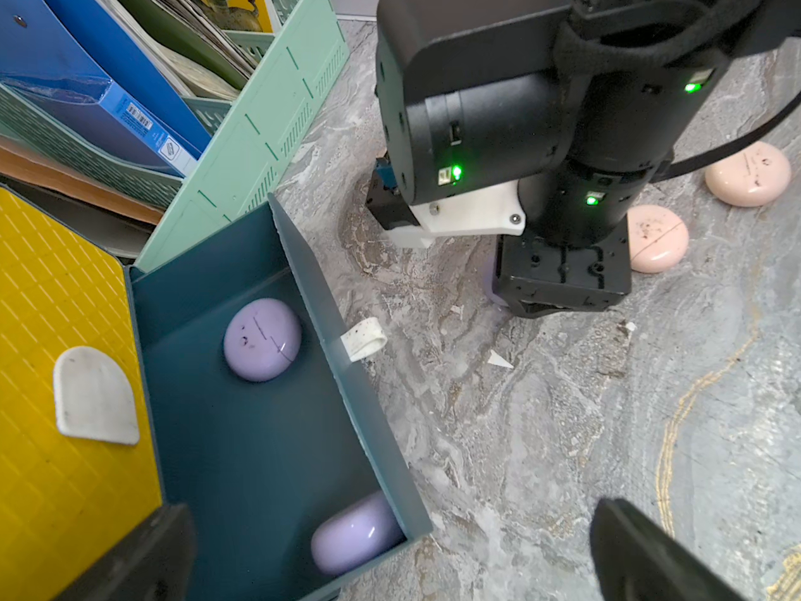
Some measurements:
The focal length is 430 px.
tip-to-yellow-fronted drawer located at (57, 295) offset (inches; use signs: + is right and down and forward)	-5.5, 0.0, 3.6
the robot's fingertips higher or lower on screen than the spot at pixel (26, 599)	higher
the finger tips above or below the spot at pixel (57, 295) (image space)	below
